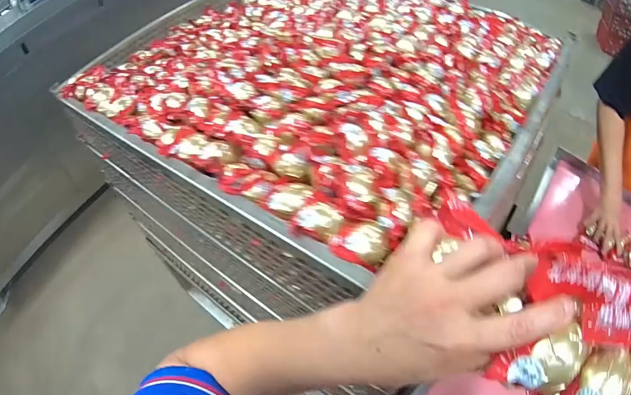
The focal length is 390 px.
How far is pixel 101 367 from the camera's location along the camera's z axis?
167.2 centimetres

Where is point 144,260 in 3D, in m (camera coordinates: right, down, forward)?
(-0.924, 0.325, 1.959)

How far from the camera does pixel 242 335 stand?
29.7 cm

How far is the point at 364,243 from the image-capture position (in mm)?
390

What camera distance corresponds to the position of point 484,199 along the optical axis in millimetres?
407

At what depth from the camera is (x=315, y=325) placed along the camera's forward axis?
10.30 inches

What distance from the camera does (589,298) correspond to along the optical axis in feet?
0.646

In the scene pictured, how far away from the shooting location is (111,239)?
6.568 ft

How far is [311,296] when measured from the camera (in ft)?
1.529

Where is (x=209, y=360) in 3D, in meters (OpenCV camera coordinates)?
(-0.092, 0.140, 0.312)

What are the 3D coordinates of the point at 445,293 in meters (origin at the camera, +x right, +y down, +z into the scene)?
(0.073, 0.052, 0.207)

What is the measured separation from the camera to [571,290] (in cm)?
20.2

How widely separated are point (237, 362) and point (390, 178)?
263 mm

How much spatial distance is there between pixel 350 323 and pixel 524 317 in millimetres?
112
